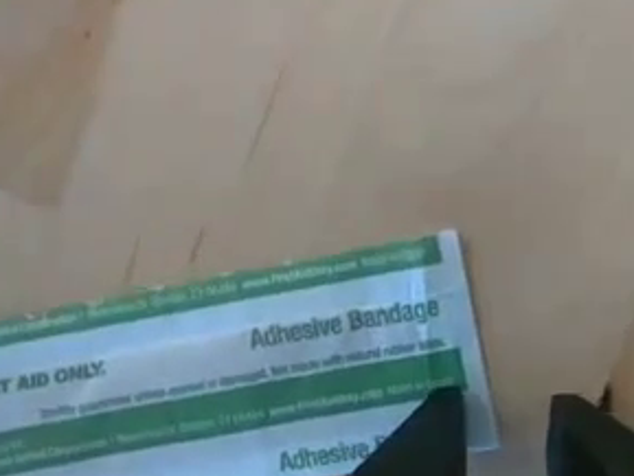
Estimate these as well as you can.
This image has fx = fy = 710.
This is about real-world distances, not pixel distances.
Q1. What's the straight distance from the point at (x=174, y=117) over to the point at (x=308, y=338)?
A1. 3.5 cm

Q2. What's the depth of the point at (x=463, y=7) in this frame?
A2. 9.2 cm

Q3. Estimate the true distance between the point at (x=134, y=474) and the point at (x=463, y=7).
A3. 8.0 cm

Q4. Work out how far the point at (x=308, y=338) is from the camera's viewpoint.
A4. 9.9 cm

